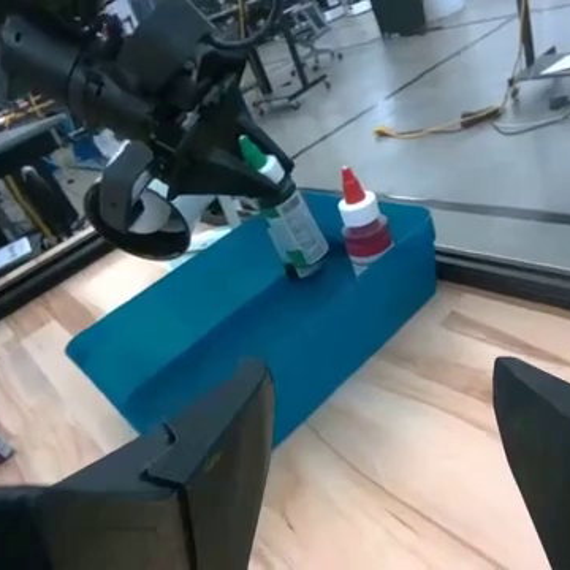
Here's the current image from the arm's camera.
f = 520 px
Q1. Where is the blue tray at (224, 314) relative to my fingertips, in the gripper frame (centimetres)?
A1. Using the gripper's own axes, the move from the fingertips to the blue tray at (224, 314) is 11.5 cm left, 13.5 cm down and 34.4 cm forward.

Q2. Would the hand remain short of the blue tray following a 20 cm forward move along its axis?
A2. yes

